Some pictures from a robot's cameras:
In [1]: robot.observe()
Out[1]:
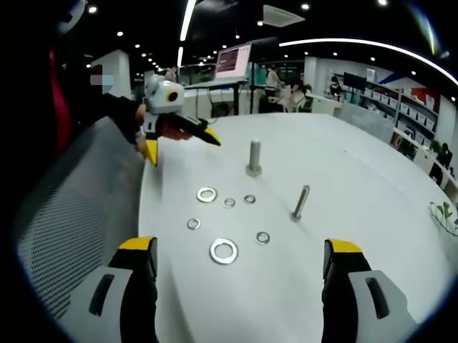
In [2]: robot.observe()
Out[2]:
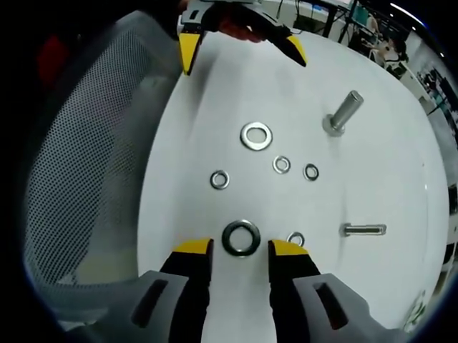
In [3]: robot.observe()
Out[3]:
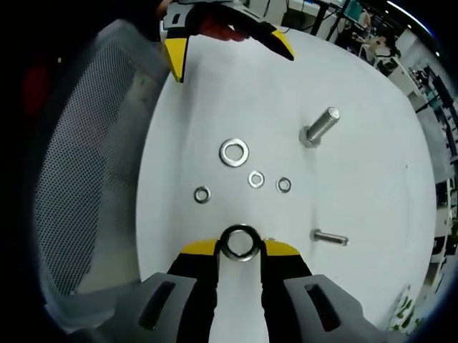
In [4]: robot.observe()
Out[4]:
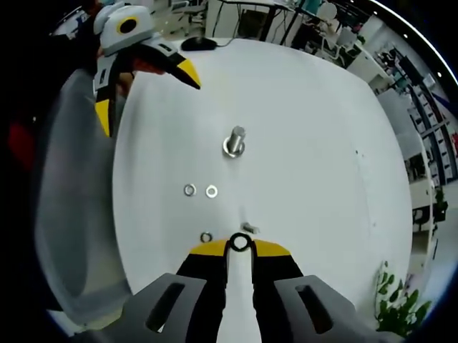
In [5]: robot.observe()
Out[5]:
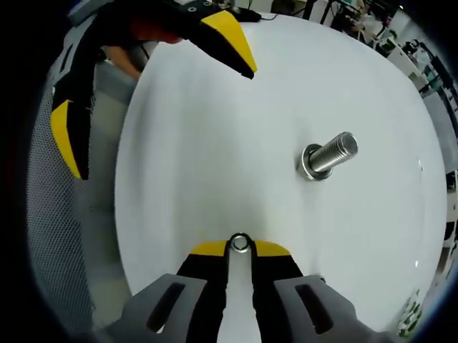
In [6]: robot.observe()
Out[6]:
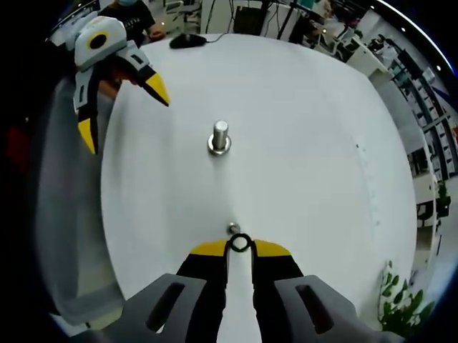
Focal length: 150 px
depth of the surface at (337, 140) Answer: Around 28.9 centimetres.
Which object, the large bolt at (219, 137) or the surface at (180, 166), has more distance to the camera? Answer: The surface at (180, 166).
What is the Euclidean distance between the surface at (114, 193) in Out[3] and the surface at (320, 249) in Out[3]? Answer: Around 28.6 centimetres.
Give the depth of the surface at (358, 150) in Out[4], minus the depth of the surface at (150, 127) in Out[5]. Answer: 17.3 centimetres.
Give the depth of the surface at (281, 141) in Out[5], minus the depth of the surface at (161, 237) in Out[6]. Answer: -4.6 centimetres.
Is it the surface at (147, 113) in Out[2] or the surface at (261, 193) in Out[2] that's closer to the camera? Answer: The surface at (261, 193) in Out[2].
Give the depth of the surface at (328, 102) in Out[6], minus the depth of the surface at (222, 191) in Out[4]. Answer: 8.2 centimetres.
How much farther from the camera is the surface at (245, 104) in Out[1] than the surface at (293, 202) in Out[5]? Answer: 185.7 centimetres.
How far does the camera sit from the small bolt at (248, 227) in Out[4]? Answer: Around 20.3 centimetres.
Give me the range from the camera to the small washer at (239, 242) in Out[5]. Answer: Around 12.5 centimetres.
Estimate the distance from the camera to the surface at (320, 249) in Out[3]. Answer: Around 15.7 centimetres.
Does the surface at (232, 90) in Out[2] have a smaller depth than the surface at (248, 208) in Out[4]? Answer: Yep.
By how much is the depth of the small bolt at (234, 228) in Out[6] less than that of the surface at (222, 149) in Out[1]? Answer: 18.7 centimetres.
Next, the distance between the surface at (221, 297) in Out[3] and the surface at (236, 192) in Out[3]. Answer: Around 13.3 centimetres.
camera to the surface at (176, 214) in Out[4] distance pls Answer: Around 21.9 centimetres.
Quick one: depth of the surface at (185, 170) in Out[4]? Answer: Around 23.9 centimetres.
